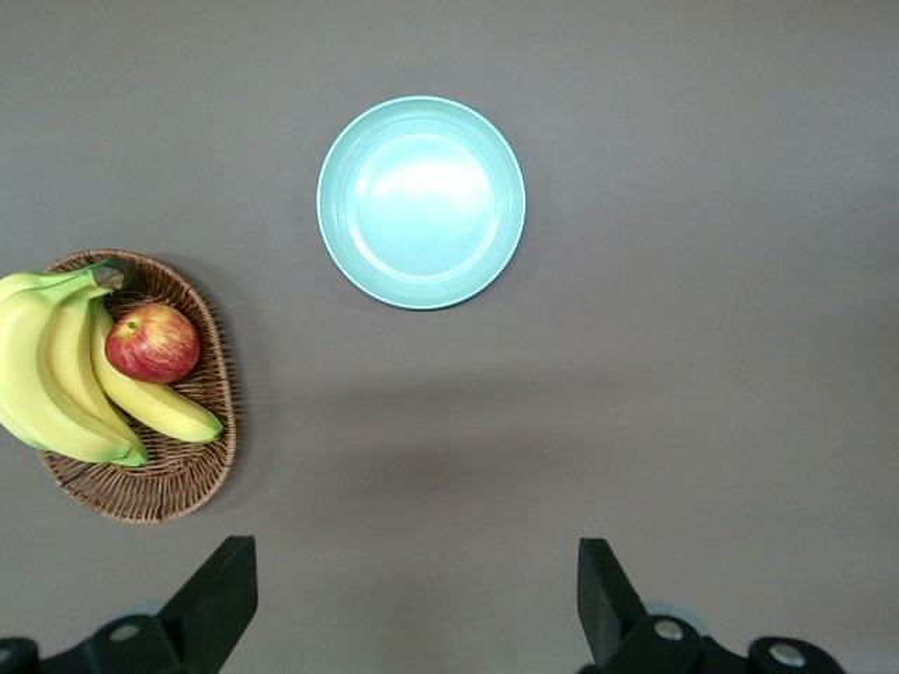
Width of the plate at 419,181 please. Roughly 0.197 m.
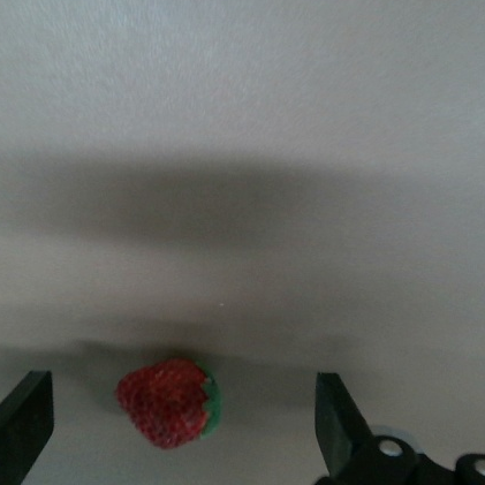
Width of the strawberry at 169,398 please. Roughly 0.033 m.
